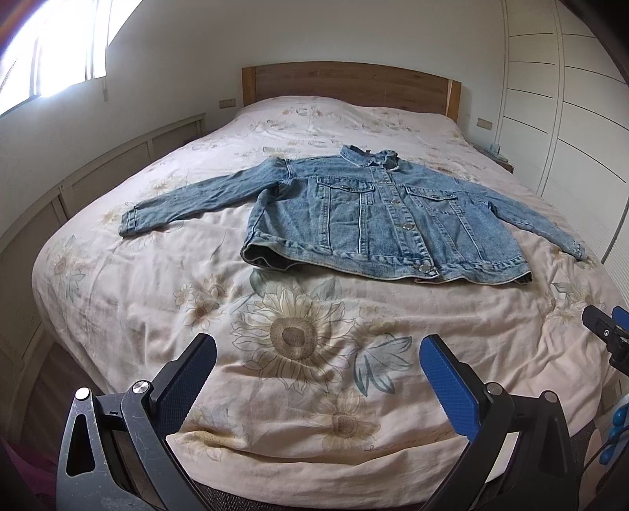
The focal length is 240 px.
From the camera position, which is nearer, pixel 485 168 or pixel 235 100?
pixel 485 168

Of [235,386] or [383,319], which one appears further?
[383,319]

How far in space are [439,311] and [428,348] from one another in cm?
19.7

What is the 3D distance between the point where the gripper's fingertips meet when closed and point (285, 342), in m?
0.121

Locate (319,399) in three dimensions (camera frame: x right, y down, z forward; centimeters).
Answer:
(0.4, 12.8, 20.4)

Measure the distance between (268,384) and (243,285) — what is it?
142mm

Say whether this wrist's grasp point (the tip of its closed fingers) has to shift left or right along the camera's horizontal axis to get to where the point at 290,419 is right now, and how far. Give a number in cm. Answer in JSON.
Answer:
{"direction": "left", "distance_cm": 2.2}

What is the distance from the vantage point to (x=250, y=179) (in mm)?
572

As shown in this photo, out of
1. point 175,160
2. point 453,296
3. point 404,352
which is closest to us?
point 404,352

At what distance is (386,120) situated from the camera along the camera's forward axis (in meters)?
1.310

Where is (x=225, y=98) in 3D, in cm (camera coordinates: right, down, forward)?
(-82.5, -152.4, 172.5)

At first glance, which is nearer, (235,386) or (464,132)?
(235,386)

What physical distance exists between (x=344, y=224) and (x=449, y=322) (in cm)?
23.0

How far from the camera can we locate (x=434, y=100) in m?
1.502

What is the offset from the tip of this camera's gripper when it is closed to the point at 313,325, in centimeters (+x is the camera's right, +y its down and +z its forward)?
(-0.3, 3.1, 12.5)

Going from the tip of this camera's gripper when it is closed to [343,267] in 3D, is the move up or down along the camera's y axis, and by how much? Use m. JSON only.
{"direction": "up", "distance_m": 0.031}

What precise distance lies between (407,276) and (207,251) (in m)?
0.300

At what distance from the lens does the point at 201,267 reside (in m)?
0.332

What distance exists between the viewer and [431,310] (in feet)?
0.888

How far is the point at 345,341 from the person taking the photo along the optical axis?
243 millimetres

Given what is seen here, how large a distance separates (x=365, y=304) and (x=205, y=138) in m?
1.272

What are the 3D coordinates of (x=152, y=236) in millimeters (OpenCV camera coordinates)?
(-320, -54, 394)

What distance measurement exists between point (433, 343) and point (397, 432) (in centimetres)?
15.2

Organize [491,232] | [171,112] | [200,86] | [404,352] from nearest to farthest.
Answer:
[404,352]
[491,232]
[171,112]
[200,86]

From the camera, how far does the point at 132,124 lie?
104.7 centimetres

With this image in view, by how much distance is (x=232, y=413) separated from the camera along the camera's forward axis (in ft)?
0.592

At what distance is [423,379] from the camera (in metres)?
0.213
